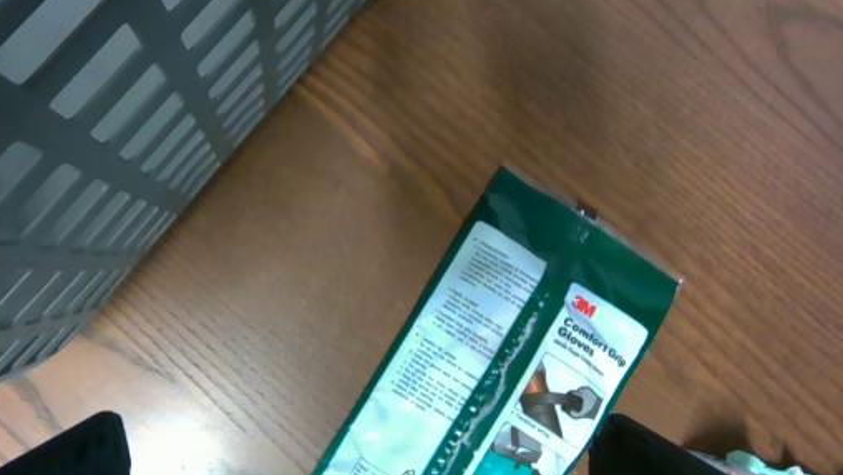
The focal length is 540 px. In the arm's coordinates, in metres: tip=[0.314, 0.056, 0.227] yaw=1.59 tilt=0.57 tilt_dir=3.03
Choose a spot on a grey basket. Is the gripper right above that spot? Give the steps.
Grey basket: at (7, 188)
Going straight down, the gripper lands at: (322, 351)
Offset right in the image ≈ -0.080 m
Offset up in the image ≈ 0.053 m
Image right, in the arm's axes = (cos(yaw), sin(yaw)) = (cos(1.59), sin(1.59)) = (-0.019, 1.000)
Image up, in the arm's axes = (-sin(yaw), cos(yaw)) = (-1.000, -0.019)
Move = offset right × image right + offset up × image up = -0.080 × (-0.019, 1.000) + 0.053 × (-1.000, -0.019) = (-0.051, -0.081) m
Target = tip + move = (0.314, 0.056) + (-0.051, -0.081) = (0.263, -0.025) m
Length of the move = √((-0.051)² + (-0.081)²) = 0.096 m
Lined up (within 0.02 m)? 0.096 ≥ 0.02, so no
